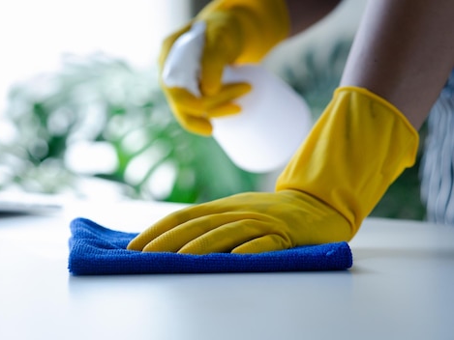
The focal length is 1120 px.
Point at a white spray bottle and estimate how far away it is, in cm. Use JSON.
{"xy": [258, 106], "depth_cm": 114.7}
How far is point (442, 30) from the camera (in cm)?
89.6
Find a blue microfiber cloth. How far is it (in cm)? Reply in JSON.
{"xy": [131, 262], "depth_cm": 76.8}
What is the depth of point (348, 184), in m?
0.901
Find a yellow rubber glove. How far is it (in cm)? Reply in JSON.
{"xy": [302, 185], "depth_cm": 91.5}
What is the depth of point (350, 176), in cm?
90.4
